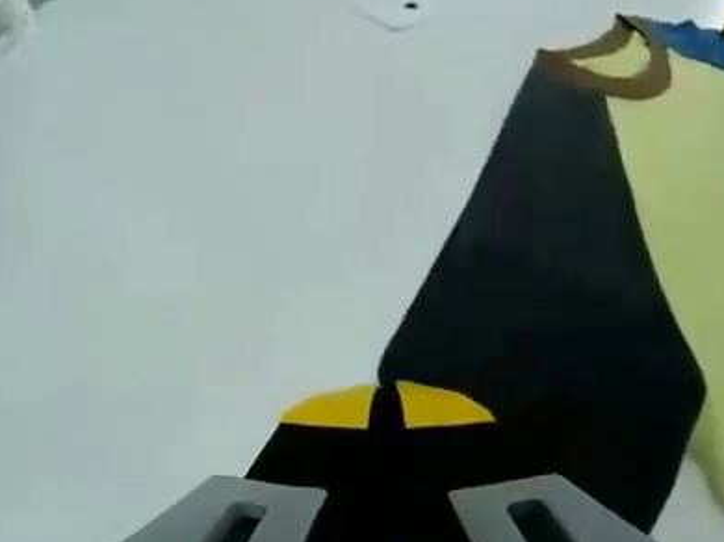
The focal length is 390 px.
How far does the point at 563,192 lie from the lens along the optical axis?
153 mm

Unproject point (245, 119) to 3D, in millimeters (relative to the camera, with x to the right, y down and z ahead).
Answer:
(-63, -79, 194)

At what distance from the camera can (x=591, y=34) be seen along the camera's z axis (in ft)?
0.702

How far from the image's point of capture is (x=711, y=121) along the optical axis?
168 mm

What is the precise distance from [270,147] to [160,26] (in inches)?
8.29

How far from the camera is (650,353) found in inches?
4.64

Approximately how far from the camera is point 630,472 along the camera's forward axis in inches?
3.91

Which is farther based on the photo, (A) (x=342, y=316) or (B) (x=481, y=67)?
(B) (x=481, y=67)

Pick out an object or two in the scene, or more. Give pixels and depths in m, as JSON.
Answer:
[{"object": "brown collar", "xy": [607, 64], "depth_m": 0.192}, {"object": "black panel", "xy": [533, 283], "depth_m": 0.137}, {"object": "white round table", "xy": [199, 190], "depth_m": 0.176}]

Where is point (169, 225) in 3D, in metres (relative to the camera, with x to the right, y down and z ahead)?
(-0.090, -0.018, 0.169)

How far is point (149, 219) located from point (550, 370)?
0.600 feet

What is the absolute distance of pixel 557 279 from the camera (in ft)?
0.448

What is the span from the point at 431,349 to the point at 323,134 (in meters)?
0.115

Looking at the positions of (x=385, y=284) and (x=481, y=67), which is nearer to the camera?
(x=385, y=284)

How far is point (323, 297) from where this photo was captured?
14.8cm

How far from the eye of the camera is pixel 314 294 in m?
0.150

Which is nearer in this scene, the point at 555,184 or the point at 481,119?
the point at 555,184

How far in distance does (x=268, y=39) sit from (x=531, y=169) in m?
0.192
